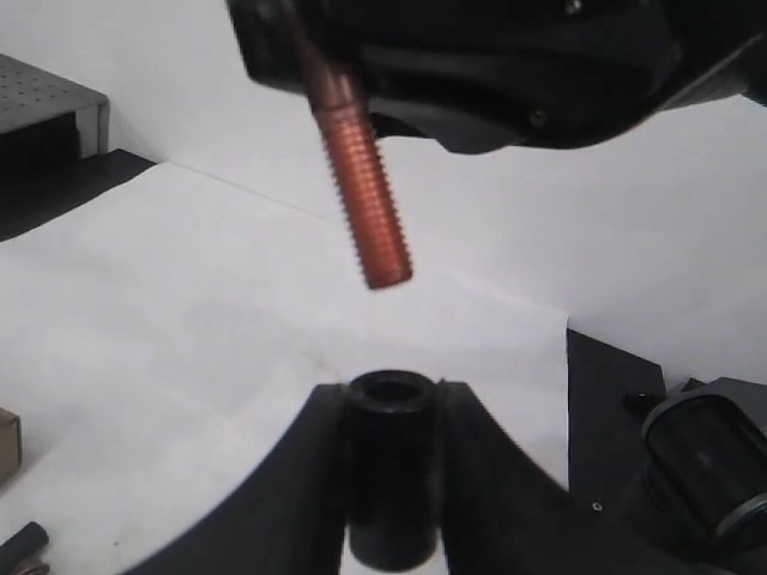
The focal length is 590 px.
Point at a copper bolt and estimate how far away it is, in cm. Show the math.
Location: (358, 180)
Edge pixels: (321, 54), (394, 286)
Apparent span = sqrt((394 - 321)^2 + (286 - 54)^2) = 243 px
True span: about 4.3 cm
Distance from the camera = focal length * true span / apparent span = 590 * 4.3 / 243 = 10.4 cm
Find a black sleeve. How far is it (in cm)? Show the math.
Location: (388, 480)
Edge pixels: (350, 471), (439, 471)
Apparent span = 439 - 350 = 89 px
True span: about 1.6 cm
Distance from the camera = focal length * true span / apparent span = 590 * 1.6 / 89 = 10.6 cm
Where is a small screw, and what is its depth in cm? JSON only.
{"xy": [536, 117], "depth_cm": 14.0}
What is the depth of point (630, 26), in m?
0.122
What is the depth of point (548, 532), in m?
0.068
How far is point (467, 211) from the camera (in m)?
0.715
